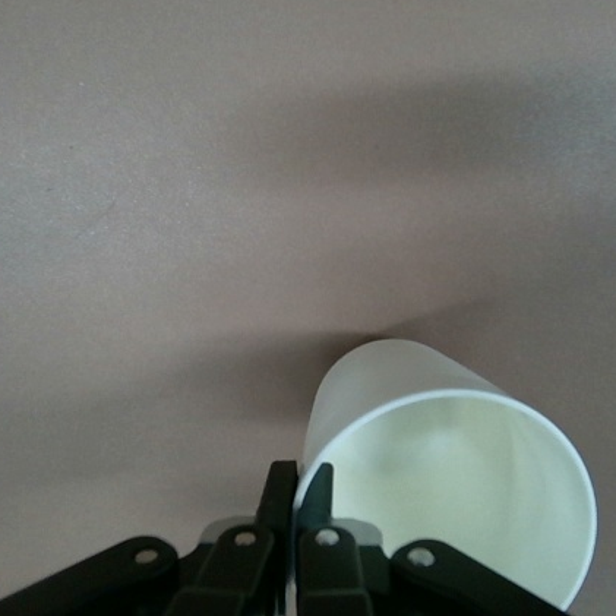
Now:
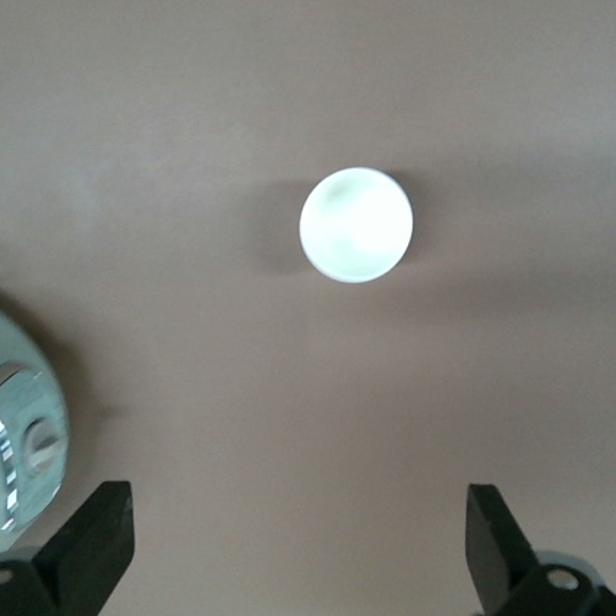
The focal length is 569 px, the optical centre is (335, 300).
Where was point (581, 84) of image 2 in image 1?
out of view
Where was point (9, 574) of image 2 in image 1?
on the gripper
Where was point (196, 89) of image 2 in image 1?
[6, 152]
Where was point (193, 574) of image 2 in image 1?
out of view
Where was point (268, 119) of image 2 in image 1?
[172, 205]
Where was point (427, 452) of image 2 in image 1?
out of view
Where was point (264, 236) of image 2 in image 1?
[187, 443]
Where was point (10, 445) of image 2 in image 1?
out of view
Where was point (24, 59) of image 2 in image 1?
out of view
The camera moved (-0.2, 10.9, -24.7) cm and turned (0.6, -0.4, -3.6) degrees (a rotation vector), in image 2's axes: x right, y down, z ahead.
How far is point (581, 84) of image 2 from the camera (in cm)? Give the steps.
Same point in image 1: out of view, so can't triangulate
Depth ≈ 45.3 cm
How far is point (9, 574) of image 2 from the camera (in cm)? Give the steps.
Same point in image 1: it moves with the camera, so can't triangulate
Depth ≈ 10.6 cm
